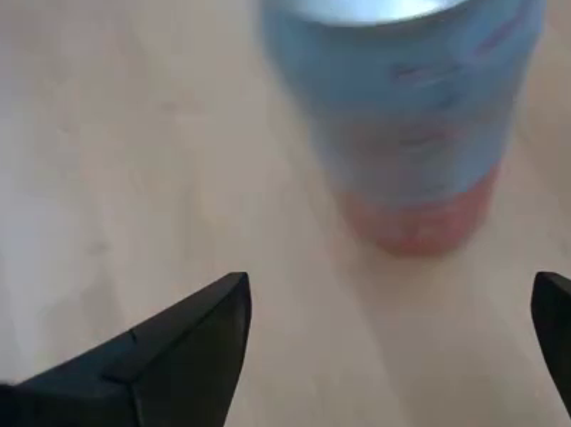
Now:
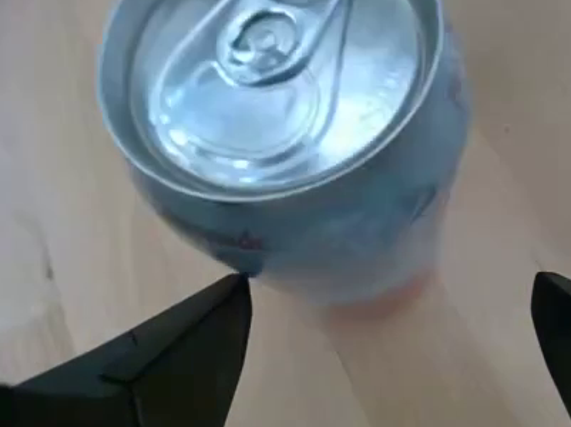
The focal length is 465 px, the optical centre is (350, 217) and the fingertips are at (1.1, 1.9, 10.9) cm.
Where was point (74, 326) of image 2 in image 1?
[123, 297]
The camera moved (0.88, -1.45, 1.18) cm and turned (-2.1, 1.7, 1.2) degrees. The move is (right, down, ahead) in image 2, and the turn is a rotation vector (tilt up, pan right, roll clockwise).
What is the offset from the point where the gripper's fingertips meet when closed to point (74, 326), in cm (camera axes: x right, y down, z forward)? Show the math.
Same point in image 1: (123, 297)
Lens distortion: small
With the camera's turn undone = (123, 297) rotated by (2.1, -1.7, -1.2) degrees = (109, 286)
Shift in y = 286 - 326 = -40 px
Pixels from centre = 286 - 217 = 69 px
Depth = (focal length * move down - pixels from centre * move ahead) / shift = (465 * (-1.45) - 69 * 1.18) / (-40) = (-674.25 - 81.42) / (-40) = -755.67 / (-40) = 18.9 cm
Right of the camera = (x - centre x) * depth / focal length = (74 - 350) * 18.9 / 465 = -11.2 cm
Down from the camera = (y - centre y) * depth / focal length = (326 - 217) * 18.9 / 465 = 4.4 cm
Offset = (right, down, depth) - fingertips = (-11.2, 4.4, 18.9) - (1.1, 1.9, 10.9) = (-12.3, 2.5, 8.0) cm
Between the fingers? no
